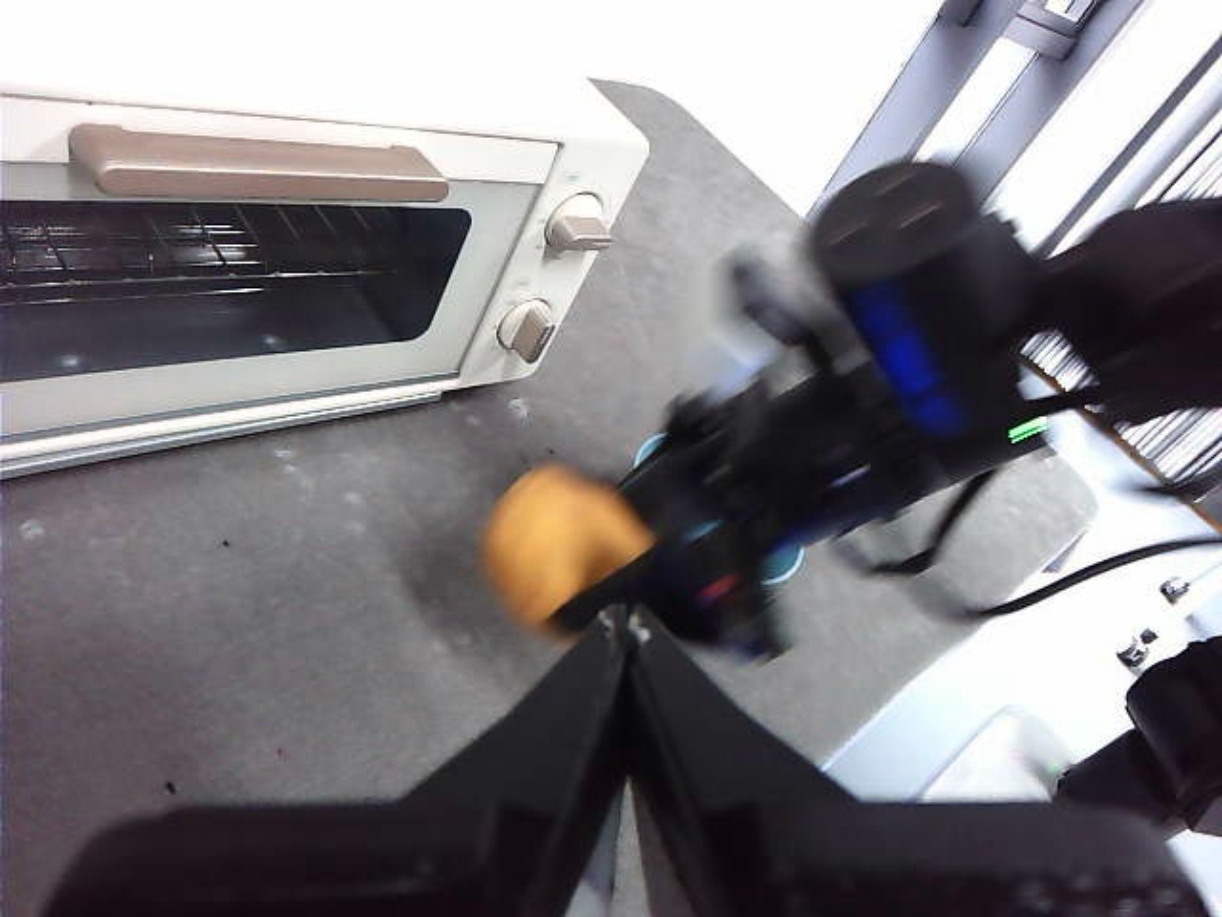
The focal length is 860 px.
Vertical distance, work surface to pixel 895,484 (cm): 20.4
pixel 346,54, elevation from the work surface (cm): 20.2
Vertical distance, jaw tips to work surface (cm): 27.5
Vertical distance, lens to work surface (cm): 37.0
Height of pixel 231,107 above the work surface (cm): 19.8
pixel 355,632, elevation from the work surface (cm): 0.0
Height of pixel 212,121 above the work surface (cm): 19.1
